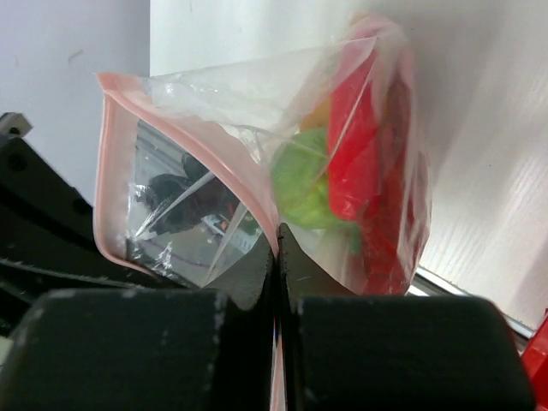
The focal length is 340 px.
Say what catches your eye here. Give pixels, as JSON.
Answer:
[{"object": "zipper", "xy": [217, 154]}]

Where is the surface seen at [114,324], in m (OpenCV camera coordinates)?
(-0.016, 0.012, 0.033)

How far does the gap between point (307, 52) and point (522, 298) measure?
360 mm

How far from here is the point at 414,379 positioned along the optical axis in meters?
0.030

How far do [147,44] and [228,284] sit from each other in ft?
2.325

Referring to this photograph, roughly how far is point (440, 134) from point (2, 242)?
0.361m

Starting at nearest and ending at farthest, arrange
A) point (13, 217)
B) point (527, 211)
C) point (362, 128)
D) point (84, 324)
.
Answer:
point (84, 324)
point (13, 217)
point (362, 128)
point (527, 211)

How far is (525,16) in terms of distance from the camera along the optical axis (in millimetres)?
277

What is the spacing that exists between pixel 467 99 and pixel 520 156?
71 mm

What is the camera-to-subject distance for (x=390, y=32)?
13.39 inches

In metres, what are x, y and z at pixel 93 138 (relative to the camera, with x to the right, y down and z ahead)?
(-0.374, -0.141, 0.673)

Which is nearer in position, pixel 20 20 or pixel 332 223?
pixel 332 223

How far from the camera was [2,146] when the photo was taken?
0.147m

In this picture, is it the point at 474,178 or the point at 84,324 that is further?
the point at 474,178

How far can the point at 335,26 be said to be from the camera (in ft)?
1.272

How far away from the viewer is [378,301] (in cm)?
3.5

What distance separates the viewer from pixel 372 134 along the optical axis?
0.866ft

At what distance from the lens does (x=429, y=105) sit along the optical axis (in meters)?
0.343
